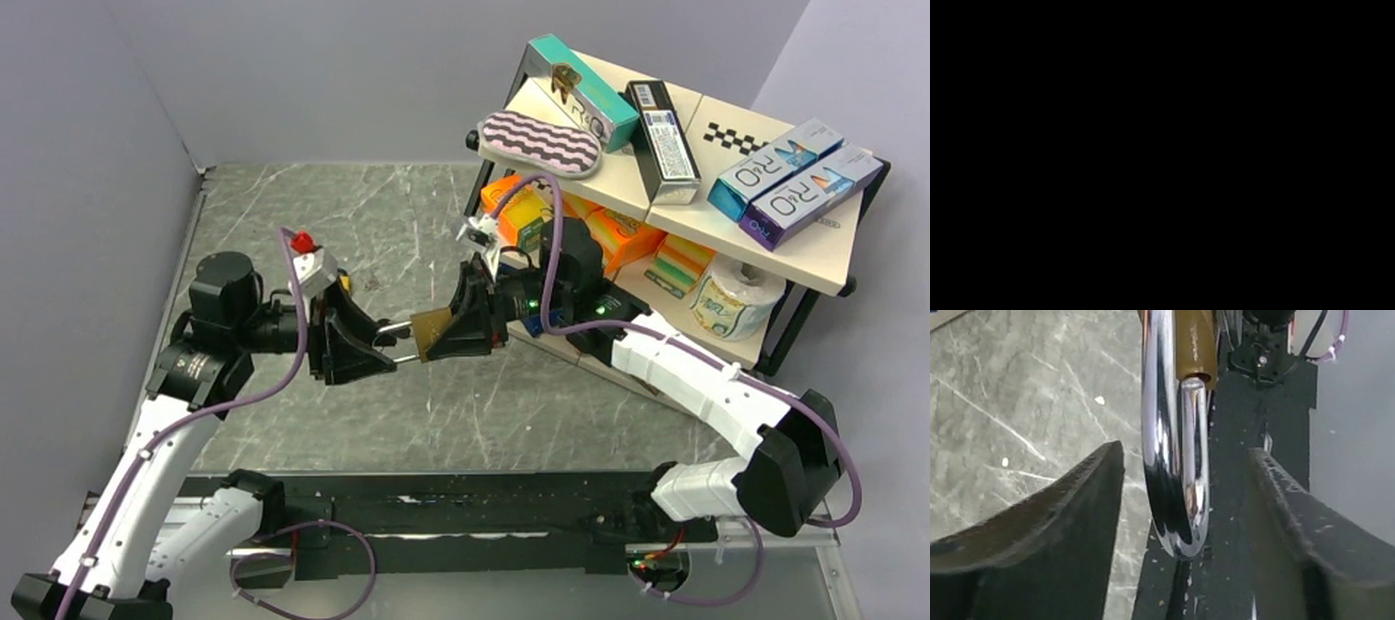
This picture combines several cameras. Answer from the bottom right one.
measured fingertip distance to the shackle at column 1176, row 408 = 0.03 meters
